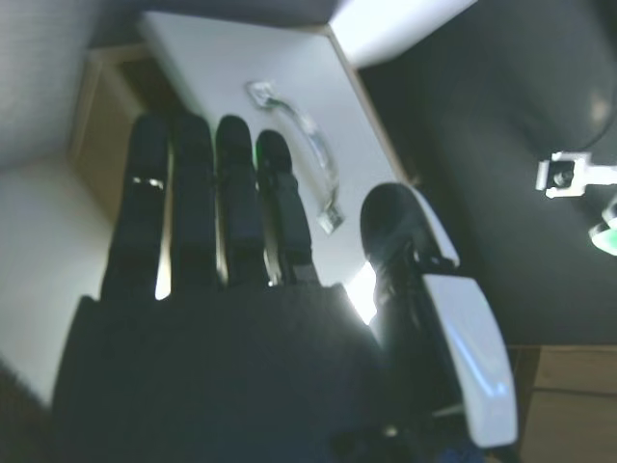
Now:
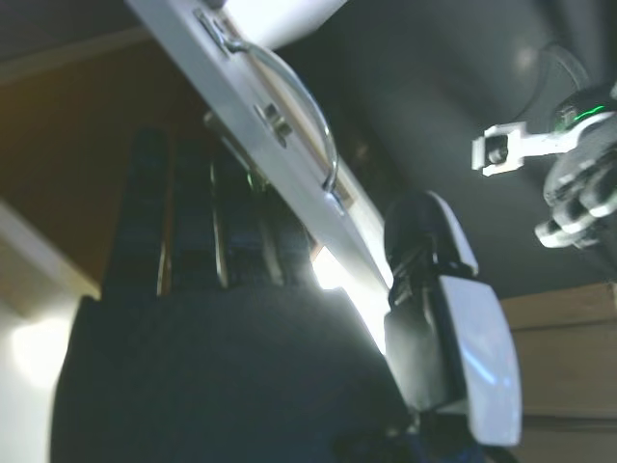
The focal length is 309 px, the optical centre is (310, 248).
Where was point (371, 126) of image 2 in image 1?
[436, 151]
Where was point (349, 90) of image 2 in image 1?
[420, 114]
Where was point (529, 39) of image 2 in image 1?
[608, 85]
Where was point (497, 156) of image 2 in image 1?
[562, 180]
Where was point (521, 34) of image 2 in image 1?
[600, 80]
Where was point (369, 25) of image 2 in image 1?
[449, 56]
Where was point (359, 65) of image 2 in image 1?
[433, 92]
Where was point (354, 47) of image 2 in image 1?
[431, 75]
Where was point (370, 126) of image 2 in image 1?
[435, 150]
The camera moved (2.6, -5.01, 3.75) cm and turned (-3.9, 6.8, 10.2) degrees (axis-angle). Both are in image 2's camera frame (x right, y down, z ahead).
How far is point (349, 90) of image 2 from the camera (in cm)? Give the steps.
Match in image 1: (420, 114)
Lens distortion: small
With the camera's turn undone = (420, 114) rotated by (3.9, -6.8, -10.2) degrees = (356, 78)
Parallax in y = 78 - 90 = -12 px
Pixels from centre = 78 - 248 = -170 px
Depth = (focal length · move down - pixels from centre · move ahead) / parallax = (309 · (-5.01) - (-170) · 3.75) / (-12) = (-1548.09 - (-637.5)) / (-12) = -910.59 / (-12) = 75.9 cm
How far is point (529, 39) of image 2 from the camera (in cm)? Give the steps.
Match in image 1: (608, 85)
Lens distortion: too large to triangulate
Estimated depth ≈ 59.6 cm
